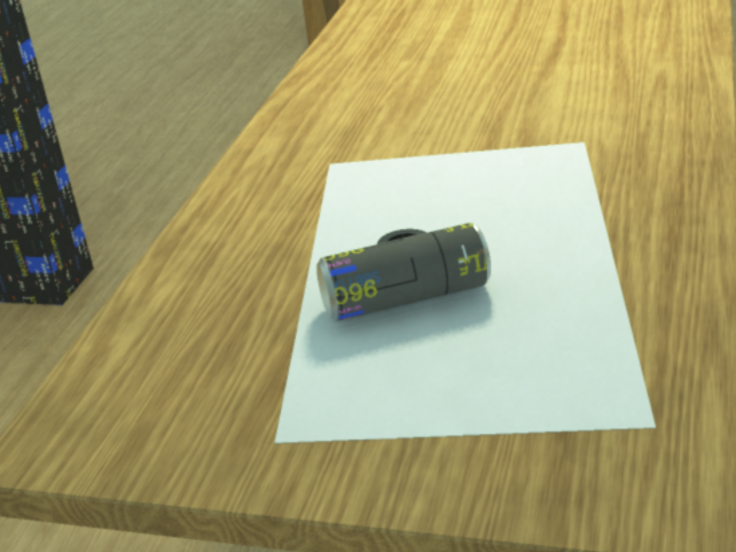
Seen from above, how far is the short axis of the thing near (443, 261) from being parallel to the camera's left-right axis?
Roughly 78°.

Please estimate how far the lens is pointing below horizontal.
Roughly 30°.

